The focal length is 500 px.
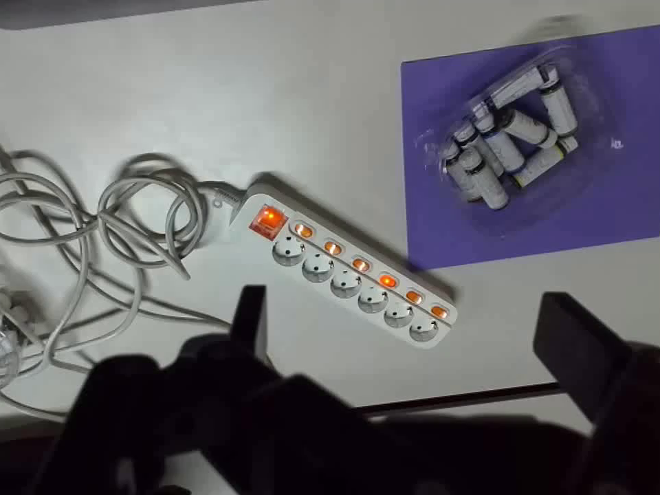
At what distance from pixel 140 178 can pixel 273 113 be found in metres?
0.16

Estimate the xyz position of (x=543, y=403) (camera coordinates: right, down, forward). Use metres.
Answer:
(0.329, 0.241, 0.793)

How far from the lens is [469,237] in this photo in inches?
25.56

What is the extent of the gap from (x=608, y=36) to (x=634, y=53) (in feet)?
0.13

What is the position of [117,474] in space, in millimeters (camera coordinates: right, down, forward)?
(-34, 36, 79)

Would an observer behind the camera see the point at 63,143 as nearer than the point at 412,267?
Yes

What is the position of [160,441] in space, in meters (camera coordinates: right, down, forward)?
(-0.038, 0.043, 0.110)

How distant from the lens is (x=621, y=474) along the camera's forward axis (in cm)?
7.4

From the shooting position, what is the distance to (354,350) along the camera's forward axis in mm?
717

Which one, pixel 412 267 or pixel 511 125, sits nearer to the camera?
pixel 511 125

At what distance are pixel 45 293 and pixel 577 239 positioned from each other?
68.5cm

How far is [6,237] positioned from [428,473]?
599mm

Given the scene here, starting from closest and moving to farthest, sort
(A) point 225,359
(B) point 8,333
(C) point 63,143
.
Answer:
(A) point 225,359, (C) point 63,143, (B) point 8,333

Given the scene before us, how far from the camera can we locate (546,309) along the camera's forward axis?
6.31 inches

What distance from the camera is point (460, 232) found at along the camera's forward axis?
644 millimetres

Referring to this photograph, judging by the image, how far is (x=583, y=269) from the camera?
69.3 centimetres

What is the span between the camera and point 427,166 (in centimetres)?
59.8

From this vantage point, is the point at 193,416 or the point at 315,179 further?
the point at 315,179

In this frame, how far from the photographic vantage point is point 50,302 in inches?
24.87

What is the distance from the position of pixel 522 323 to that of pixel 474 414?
0.18 meters

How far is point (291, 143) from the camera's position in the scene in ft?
1.88

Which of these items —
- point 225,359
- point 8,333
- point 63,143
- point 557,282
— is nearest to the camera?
point 225,359

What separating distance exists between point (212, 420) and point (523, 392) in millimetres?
769
